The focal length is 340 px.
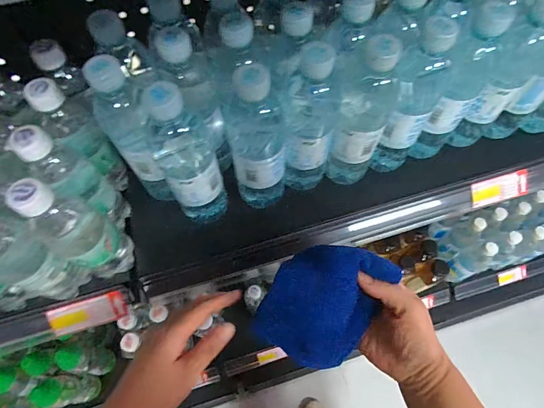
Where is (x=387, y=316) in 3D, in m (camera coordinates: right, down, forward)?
(0.121, 0.118, 0.355)

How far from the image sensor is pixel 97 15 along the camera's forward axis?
1.125ft

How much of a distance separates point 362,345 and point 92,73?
386 millimetres

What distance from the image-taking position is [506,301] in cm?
139.2

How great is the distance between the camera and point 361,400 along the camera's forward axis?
1174 millimetres

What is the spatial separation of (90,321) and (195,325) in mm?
188

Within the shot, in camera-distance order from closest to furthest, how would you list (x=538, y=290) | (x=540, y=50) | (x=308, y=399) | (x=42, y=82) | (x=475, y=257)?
(x=42, y=82), (x=540, y=50), (x=475, y=257), (x=308, y=399), (x=538, y=290)

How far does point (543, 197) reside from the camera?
0.866 m

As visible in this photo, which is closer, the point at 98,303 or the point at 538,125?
the point at 98,303

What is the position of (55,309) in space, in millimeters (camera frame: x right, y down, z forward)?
(-273, 133, 427)

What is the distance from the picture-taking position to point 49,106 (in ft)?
1.151

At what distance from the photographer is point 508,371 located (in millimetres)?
1428

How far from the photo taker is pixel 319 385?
47.80 inches

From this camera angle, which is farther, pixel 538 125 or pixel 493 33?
pixel 538 125

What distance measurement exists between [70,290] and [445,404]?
0.437 metres

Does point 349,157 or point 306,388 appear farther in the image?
point 306,388

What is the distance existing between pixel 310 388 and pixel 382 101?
1.149 m

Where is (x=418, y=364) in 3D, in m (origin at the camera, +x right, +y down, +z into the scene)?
(0.144, 0.158, 0.334)

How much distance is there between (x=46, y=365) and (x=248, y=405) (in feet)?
2.265

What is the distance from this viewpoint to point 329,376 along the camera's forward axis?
1.217 metres

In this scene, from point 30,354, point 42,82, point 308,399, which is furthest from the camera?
point 308,399

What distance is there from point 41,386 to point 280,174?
2.487 ft

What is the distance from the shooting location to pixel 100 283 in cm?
44.5
